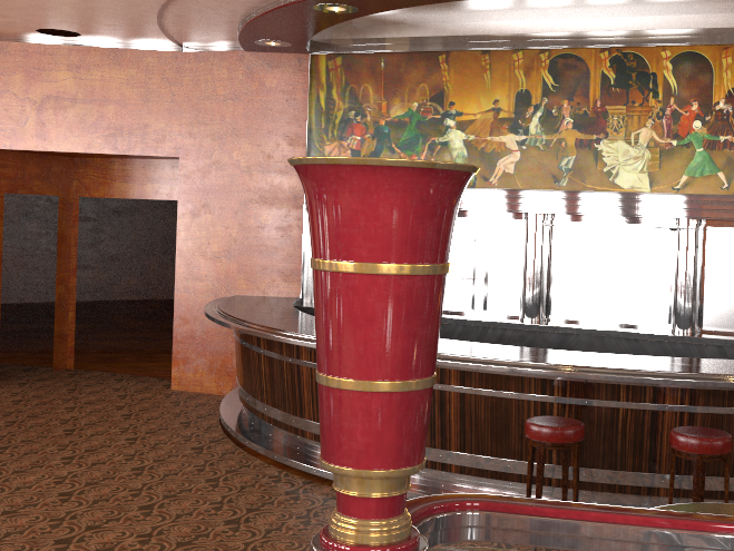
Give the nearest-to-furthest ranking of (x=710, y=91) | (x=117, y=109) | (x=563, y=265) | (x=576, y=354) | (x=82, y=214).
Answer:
(x=576, y=354)
(x=710, y=91)
(x=563, y=265)
(x=117, y=109)
(x=82, y=214)

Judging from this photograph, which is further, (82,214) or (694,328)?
(82,214)

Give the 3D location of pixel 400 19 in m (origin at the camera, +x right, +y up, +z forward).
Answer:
(0.32, 2.46, 9.39)

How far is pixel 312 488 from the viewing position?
701 cm

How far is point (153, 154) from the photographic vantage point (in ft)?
34.5

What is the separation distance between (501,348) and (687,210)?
9.59ft

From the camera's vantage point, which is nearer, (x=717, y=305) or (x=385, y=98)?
(x=717, y=305)

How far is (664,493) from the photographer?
6.11 m

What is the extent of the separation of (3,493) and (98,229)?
1453cm

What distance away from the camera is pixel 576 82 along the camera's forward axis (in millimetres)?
8988

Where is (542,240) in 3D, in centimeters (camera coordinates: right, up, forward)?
(166, 33, 923)

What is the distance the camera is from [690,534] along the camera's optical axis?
2.14 m

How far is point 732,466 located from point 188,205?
251 inches

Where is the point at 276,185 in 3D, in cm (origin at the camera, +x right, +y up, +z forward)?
(-92, 93, 1019)

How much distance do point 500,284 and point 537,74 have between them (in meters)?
2.06

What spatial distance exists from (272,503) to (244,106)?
485cm

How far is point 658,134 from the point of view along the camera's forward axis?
8.69m

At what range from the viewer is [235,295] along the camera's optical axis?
1023cm

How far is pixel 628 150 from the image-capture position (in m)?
8.81

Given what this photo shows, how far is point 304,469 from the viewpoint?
7.26m

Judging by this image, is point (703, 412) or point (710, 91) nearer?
point (703, 412)

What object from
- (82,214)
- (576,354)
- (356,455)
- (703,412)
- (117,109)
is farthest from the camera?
(82,214)

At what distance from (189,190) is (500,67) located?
3513 mm
